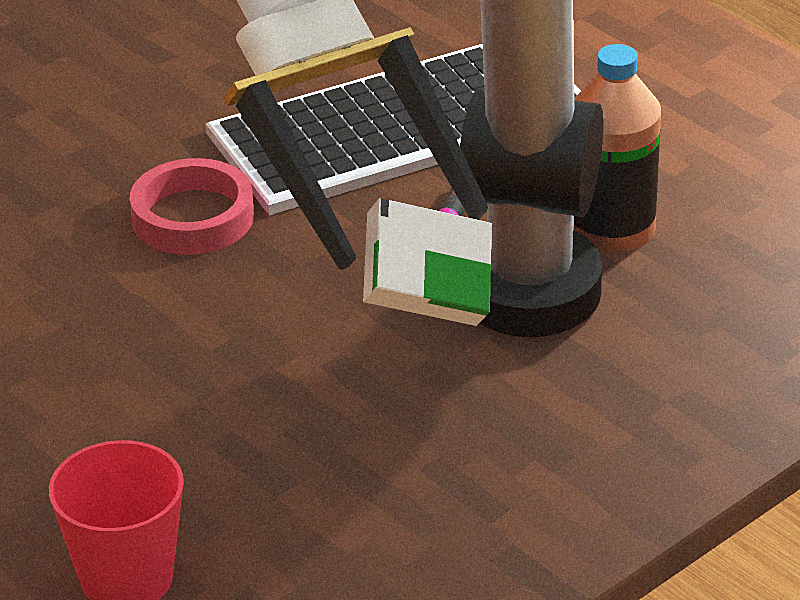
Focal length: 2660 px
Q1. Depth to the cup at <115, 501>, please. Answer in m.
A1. 1.82m

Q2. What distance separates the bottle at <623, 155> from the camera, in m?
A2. 2.03m

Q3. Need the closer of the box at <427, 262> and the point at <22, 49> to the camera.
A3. the box at <427, 262>

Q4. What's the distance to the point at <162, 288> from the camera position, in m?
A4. 2.07m

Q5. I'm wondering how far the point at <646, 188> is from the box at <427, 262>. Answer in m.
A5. 0.48m

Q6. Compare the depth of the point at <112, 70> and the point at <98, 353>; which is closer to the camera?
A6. the point at <98, 353>

